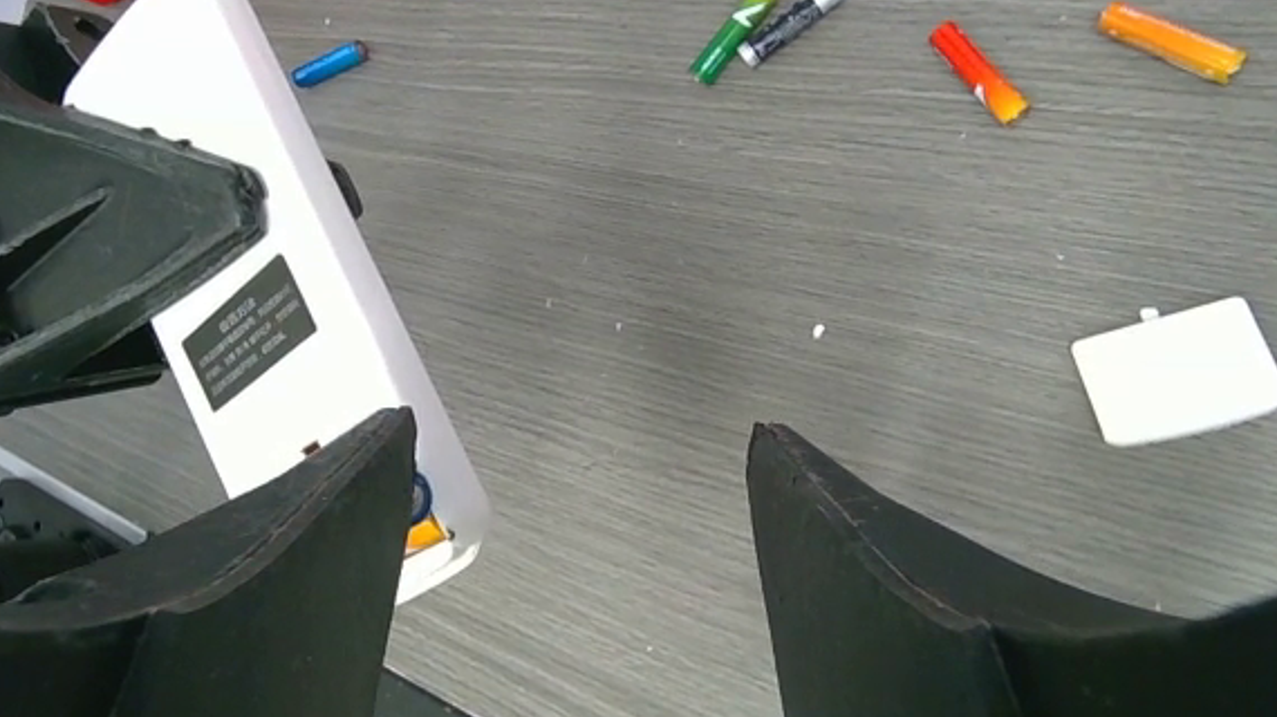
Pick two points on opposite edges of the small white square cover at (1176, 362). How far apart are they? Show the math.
Real size ≈ 3.6 cm
Edge pixels: (1162, 319), (1200, 434)
Size in pixels = sqrt((1200 - 1162)^2 + (434 - 319)^2) = 121 px
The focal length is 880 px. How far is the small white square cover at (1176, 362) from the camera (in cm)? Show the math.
Depth = focal length * real size / size in pixels = 880 * 3.6 / 121 = 26.2 cm
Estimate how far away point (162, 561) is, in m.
0.083
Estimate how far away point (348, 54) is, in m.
0.431
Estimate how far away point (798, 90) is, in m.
0.332
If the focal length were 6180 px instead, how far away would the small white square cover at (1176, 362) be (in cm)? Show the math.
Depth = focal length * real size / size in pixels = 6180 * 3.6 / 121 = 183.9 cm
